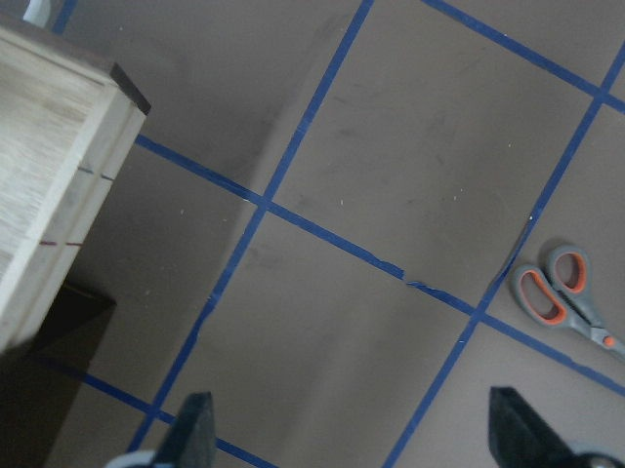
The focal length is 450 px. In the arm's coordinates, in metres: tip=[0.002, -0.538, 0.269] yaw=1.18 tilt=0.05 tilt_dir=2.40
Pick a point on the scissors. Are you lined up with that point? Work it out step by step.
Scissors: pixel (573, 311)
Spot straight below the gripper: (325, 279)
Error right in the picture ~ 0.239 m
Error up in the picture ~ -0.038 m
Picture right, in the arm's axes = (cos(yaw), sin(yaw)) = (cos(1.18), sin(1.18)) = (0.381, 0.925)
Picture up, in the arm's axes = (-sin(yaw), cos(yaw)) = (-0.925, 0.381)
Move = error right * picture right + error up * picture up = 0.239 * (0.381, 0.925) + (-0.038) * (-0.925, 0.381) = (0.126, 0.207) m
New position = tip + move = (0.002, -0.538) + (0.126, 0.207) = (0.128, -0.331) m
Length of the move = sqrt(0.126**2 + 0.207**2) = 0.242 m
Lined up (within 0.02 m)? 0.242 >= 0.02, so no
